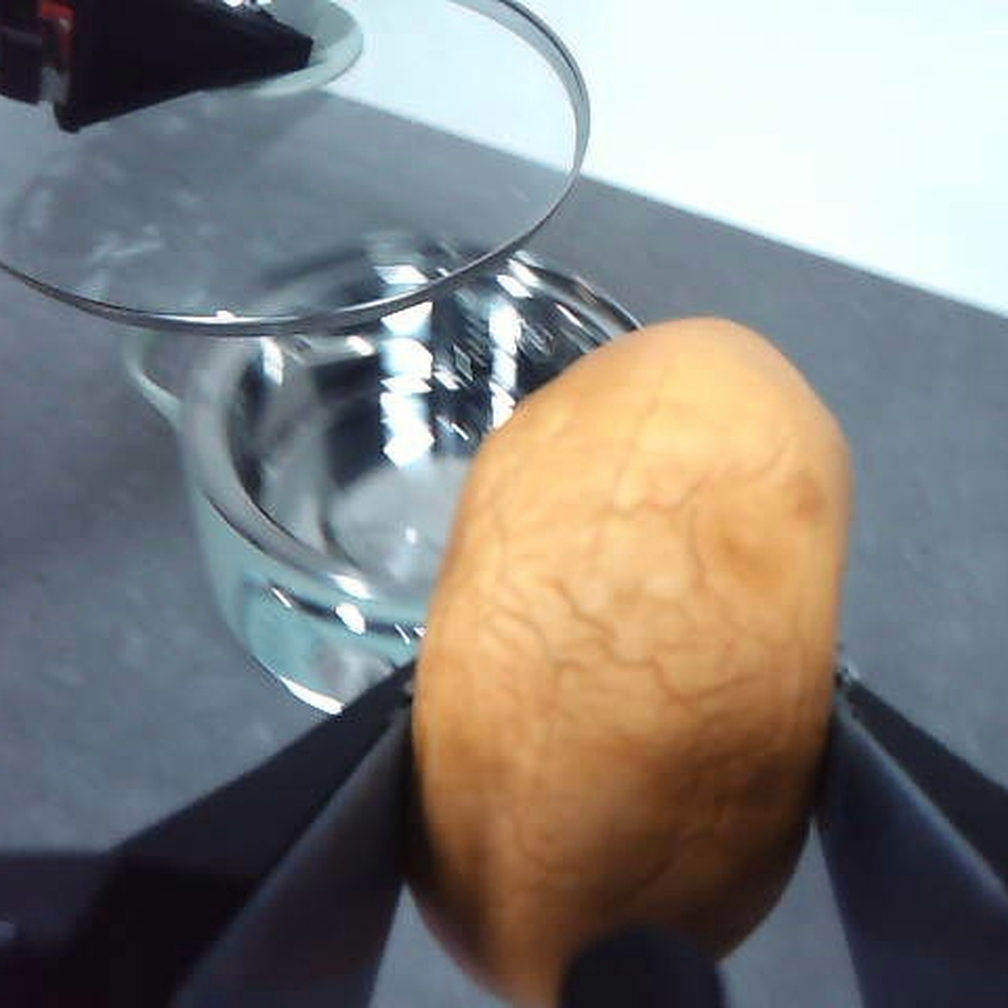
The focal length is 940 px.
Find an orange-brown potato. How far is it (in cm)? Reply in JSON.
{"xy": [620, 712], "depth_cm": 9.2}
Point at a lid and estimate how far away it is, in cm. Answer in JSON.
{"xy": [433, 120], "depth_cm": 85.1}
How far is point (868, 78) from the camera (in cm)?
71.3
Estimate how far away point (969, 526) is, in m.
0.647
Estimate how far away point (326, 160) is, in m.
0.795
